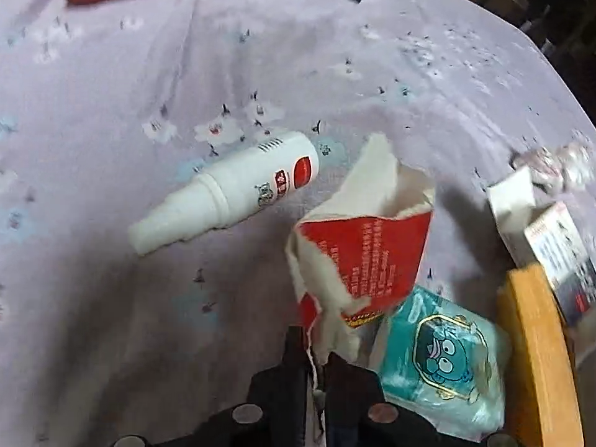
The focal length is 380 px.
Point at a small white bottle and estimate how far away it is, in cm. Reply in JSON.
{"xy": [230, 195], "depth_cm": 16.8}
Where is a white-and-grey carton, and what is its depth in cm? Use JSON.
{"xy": [559, 260], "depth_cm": 18.4}
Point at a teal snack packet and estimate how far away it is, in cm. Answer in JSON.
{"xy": [447, 365], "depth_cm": 15.8}
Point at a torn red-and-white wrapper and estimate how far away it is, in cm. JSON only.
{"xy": [367, 248], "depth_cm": 10.6}
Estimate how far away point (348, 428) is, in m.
0.070
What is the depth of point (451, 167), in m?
0.271
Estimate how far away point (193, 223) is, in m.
0.163
